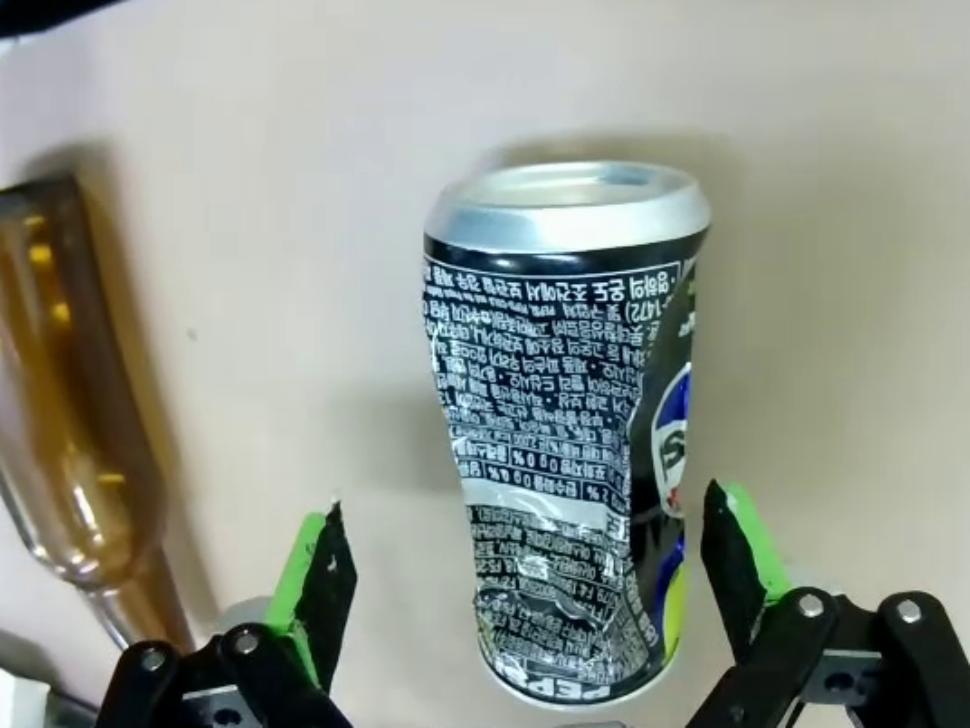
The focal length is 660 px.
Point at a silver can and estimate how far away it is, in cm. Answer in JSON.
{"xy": [561, 265], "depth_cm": 9.8}
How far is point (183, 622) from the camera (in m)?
0.208
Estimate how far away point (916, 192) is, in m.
0.123
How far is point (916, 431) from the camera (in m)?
0.146
